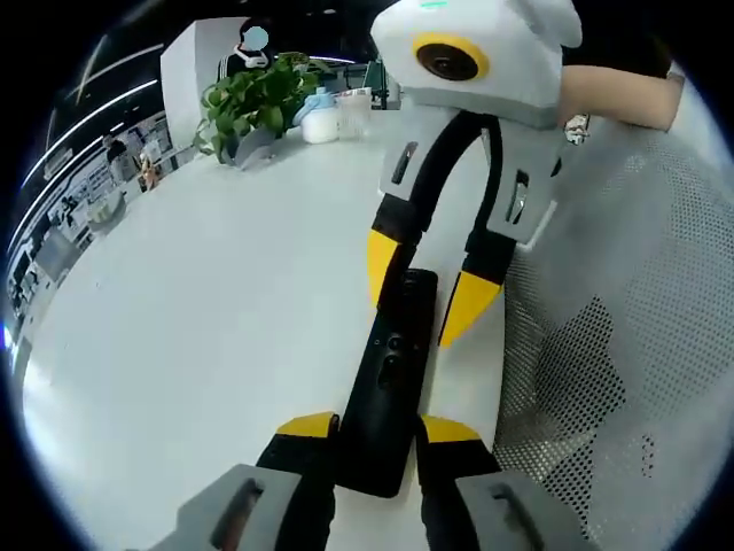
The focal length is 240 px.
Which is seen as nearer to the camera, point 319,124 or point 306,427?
point 306,427

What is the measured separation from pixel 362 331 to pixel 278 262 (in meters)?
0.110

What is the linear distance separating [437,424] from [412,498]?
0.170ft

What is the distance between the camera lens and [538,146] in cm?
7.2

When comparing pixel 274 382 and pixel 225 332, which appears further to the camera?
pixel 225 332

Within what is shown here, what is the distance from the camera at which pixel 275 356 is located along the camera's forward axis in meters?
0.148

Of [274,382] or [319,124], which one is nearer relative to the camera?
[274,382]

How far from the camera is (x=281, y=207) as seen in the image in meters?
0.280

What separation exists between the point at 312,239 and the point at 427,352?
0.518ft

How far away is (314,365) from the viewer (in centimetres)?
14.5

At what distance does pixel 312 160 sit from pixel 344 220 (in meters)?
0.264

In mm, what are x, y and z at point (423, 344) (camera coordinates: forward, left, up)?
(145, -27, -29)

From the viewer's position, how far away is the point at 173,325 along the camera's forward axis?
16.0 cm

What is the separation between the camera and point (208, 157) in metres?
0.621

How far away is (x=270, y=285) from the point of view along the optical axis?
190 mm

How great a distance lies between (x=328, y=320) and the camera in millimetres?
167

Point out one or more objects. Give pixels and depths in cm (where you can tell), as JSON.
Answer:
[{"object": "plant", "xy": [259, 101]}, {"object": "remote", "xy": [392, 379], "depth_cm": 12.5}, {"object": "desk", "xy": [207, 310], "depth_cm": 17.2}]

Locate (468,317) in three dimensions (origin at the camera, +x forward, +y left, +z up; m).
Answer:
(0.115, -0.044, -0.010)
